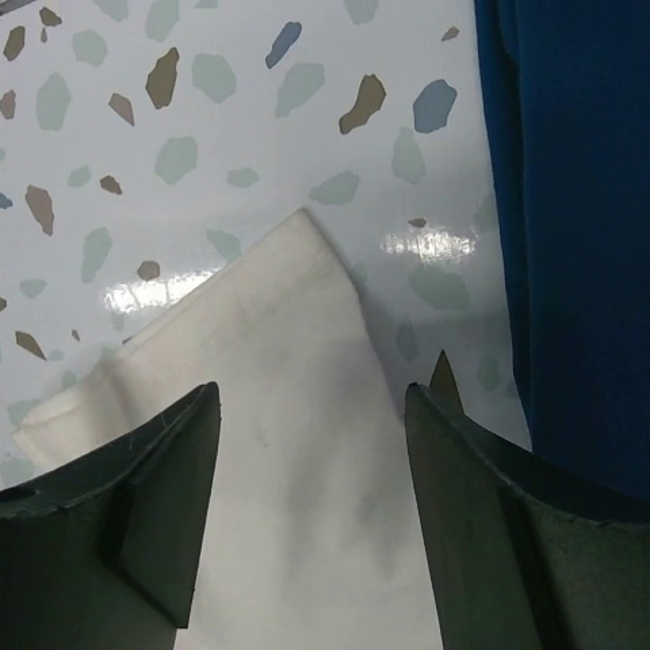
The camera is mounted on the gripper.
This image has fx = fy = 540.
Straight-line range from the fingertips to the cloth near x=312, y=565: 9.2 cm.
